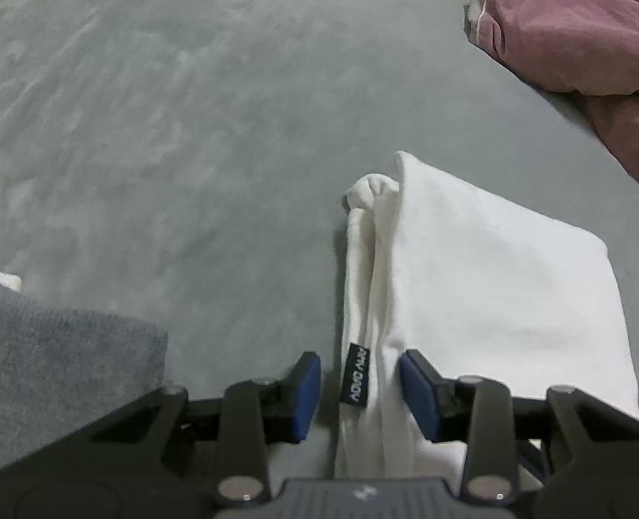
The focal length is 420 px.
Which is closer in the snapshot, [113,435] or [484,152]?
[113,435]

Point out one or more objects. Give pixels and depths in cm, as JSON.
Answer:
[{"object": "small black label", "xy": [353, 374], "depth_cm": 15.3}, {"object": "grey bed", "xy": [174, 112], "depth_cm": 22.1}, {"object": "crumpled pink quilt", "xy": [638, 43], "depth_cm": 32.4}]

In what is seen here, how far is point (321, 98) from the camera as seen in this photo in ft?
0.881

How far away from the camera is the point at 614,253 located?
0.955 feet

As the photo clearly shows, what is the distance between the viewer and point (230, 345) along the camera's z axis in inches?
6.50

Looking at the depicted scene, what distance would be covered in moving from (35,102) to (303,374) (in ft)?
0.698

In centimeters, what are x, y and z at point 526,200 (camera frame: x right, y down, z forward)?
(15.3, -4.5, 28.7)

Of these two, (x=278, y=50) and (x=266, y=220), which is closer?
(x=266, y=220)

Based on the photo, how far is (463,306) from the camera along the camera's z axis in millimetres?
166

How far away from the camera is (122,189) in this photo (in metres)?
0.185

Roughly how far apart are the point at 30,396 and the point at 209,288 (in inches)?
3.72

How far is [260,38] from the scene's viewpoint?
11.29 inches

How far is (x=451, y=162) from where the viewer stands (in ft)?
0.917

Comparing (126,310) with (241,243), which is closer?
(126,310)

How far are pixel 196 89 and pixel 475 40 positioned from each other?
0.372 meters

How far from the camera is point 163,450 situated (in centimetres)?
6.9

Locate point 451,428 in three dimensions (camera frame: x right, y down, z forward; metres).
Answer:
(0.032, 0.042, 0.095)

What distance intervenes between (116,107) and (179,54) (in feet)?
0.226
